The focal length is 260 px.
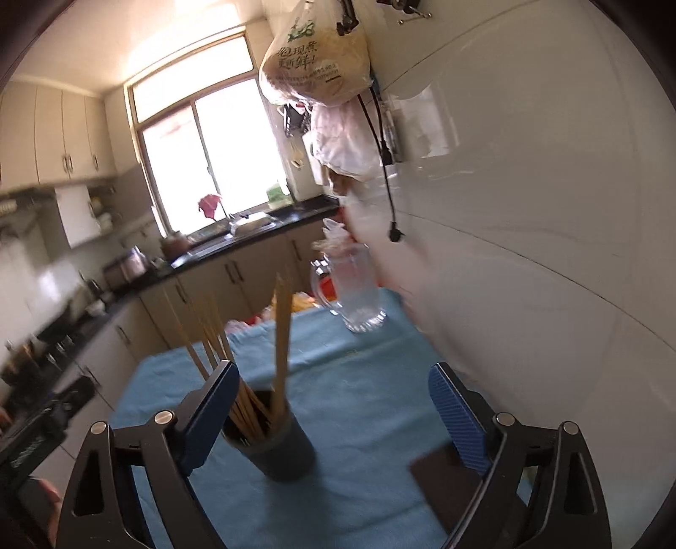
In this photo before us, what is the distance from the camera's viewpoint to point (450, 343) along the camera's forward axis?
58.0 cm

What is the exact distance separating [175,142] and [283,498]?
2.348 m

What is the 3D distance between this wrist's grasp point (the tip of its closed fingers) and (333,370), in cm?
29.7

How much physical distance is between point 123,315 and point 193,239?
3.020ft

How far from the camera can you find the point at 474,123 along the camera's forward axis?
25.1 centimetres

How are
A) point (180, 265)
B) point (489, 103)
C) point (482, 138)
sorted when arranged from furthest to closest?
point (180, 265)
point (482, 138)
point (489, 103)

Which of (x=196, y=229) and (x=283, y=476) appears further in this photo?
(x=196, y=229)

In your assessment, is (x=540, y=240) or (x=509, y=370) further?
(x=509, y=370)

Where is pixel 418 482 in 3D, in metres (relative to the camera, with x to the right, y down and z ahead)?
(0.090, 0.200, 0.207)

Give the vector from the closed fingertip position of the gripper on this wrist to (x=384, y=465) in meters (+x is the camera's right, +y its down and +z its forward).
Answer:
(0.057, 0.161, 0.115)

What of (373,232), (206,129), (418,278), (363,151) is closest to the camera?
(363,151)

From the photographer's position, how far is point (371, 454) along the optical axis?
0.263 meters

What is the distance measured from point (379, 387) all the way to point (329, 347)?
138mm

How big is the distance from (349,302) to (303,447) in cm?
28.4

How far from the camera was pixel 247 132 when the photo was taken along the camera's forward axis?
1.668 meters

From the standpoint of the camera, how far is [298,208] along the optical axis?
5.784 ft

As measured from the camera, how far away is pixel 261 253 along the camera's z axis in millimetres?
1448

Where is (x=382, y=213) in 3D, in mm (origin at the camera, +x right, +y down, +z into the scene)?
(151, -245, 767)

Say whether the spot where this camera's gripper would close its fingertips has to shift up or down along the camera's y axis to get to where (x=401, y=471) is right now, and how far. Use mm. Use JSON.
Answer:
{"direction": "down", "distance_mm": 163}

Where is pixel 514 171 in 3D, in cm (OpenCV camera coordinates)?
(21.6, -14.4, 22.7)

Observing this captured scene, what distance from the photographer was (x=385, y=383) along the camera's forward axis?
0.359 meters

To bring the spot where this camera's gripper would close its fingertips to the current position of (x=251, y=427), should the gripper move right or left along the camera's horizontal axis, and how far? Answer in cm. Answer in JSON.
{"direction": "left", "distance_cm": 9.3}

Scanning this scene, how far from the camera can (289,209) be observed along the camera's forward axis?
6.045ft

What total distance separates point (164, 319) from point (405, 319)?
163.2cm

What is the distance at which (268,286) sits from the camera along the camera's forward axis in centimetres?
153.2

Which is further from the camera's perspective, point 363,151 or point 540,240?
point 363,151

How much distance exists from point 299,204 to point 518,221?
171.9 cm
